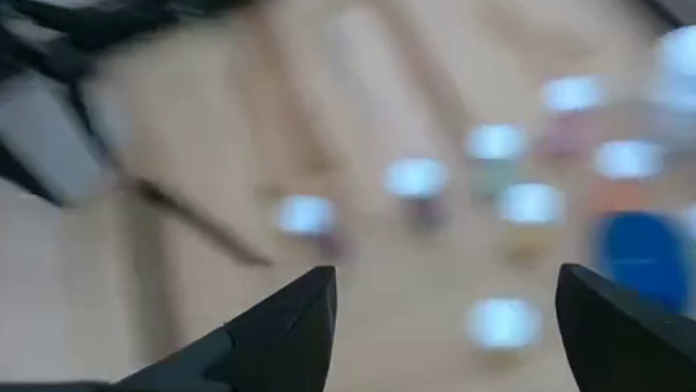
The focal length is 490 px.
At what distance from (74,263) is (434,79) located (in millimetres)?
376

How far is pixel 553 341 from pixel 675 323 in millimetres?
254

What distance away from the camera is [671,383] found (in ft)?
0.204

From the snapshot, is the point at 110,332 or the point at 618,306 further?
the point at 110,332

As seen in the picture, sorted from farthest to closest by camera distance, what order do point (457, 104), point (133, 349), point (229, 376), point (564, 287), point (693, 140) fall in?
point (457, 104)
point (133, 349)
point (693, 140)
point (564, 287)
point (229, 376)

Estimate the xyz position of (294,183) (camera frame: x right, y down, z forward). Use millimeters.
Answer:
(-47, -12, 460)

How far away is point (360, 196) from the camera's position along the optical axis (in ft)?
1.433

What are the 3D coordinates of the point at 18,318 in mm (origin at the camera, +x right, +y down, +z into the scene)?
(-285, 107, 459)

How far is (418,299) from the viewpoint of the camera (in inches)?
13.20

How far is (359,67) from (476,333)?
1.002 feet

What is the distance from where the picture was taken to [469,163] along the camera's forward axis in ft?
1.397

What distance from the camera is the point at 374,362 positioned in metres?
0.323

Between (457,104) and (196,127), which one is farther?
(196,127)

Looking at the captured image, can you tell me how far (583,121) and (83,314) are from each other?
448mm

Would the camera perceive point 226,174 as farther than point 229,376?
Yes

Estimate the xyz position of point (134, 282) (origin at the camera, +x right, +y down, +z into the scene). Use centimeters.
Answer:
(-18.4, 7.6, 44.9)

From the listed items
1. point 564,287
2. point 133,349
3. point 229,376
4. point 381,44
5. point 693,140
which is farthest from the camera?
point 381,44

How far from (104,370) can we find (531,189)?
0.367 m

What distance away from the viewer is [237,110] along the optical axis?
0.519 metres

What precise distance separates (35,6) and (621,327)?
661 mm

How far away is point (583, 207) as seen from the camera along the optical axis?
1.108 ft

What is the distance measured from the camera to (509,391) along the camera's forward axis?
0.294 meters

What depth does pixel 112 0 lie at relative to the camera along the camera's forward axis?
61.8 centimetres
